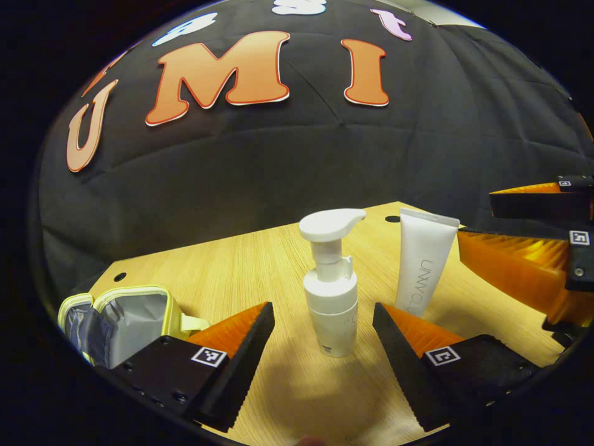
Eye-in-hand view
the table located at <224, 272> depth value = 41.6 cm
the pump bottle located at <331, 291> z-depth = 14.0 cm
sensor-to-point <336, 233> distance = 12.3 cm
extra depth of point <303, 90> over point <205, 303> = 9.1 cm
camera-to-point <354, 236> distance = 48.9 cm
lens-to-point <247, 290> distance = 35.3 cm
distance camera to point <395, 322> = 10.1 cm
